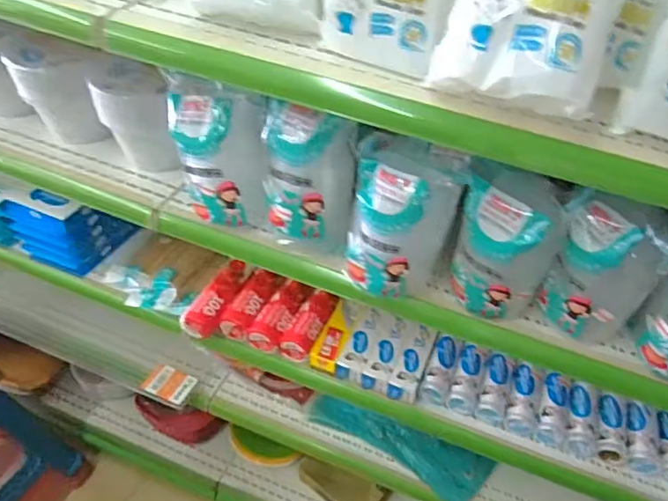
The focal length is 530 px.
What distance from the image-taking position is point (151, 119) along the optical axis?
0.849 metres

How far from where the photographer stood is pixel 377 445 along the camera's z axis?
46.96 inches

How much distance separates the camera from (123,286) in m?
1.101

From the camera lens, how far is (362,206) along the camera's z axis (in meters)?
0.616

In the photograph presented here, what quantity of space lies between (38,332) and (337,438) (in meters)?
0.912

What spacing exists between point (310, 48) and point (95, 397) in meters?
1.496

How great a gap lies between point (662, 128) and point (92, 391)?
5.696 feet

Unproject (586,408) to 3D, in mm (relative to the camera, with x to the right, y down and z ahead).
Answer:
(446, 279, 898)

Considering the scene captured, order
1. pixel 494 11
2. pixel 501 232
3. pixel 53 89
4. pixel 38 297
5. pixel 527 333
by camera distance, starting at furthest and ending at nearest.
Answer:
pixel 38 297 → pixel 53 89 → pixel 527 333 → pixel 501 232 → pixel 494 11

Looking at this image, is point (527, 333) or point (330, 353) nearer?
point (527, 333)

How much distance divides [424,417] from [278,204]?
1.631 ft

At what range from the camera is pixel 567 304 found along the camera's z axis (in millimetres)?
630

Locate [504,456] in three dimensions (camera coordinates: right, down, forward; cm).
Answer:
(31.3, 37.8, 94.6)

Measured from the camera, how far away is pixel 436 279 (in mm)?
734

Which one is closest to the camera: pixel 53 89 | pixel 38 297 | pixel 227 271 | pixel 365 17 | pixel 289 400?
pixel 365 17

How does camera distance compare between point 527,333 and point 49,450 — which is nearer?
point 527,333

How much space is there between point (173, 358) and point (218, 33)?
3.222 feet

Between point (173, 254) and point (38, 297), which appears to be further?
point (38, 297)

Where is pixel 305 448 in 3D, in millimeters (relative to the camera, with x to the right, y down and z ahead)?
(-64, 470, 1274)

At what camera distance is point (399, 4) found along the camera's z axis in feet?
1.646

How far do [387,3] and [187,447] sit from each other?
4.808 ft

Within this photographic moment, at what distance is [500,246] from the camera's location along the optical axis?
59.2 cm

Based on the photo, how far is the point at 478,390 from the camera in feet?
2.987
